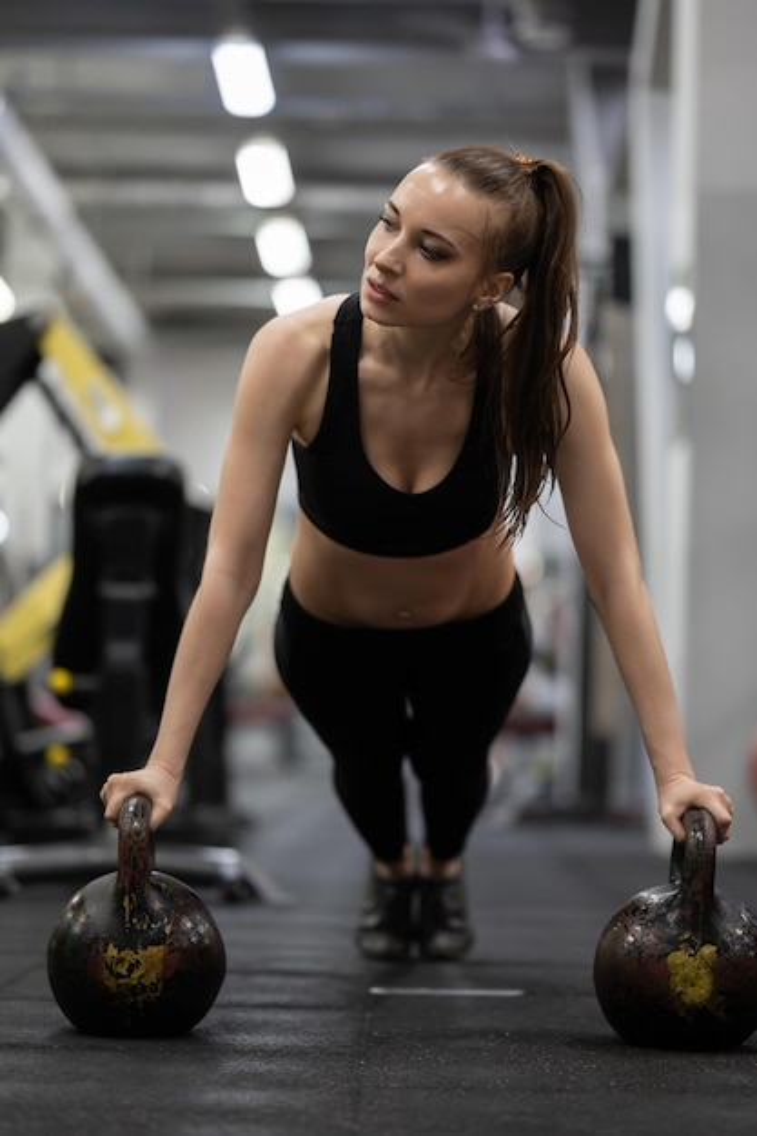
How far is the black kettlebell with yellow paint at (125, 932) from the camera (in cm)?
178.9
